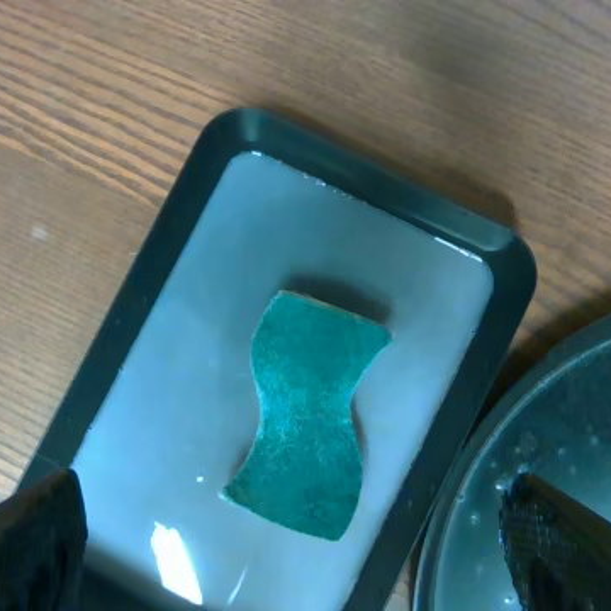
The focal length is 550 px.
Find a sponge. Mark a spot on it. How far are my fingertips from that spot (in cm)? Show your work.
Where the fingertips would meet: at (288, 501), depth ≈ 9.5 cm
Sponge: at (296, 484), depth ≈ 27.4 cm
Ahead = object depth - fingertip depth = 27.4 - 9.5 = 17.9 cm
Right of the fingertips ≈ 0.2 cm
Down from the fingertips ≈ 5.5 cm
Total distance = √(ahead² + right² + down²) = √(17.9² + 0.2² + 5.5²) = 18.7 cm
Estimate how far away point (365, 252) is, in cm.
31.4
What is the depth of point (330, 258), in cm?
31.4
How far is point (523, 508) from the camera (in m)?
0.088
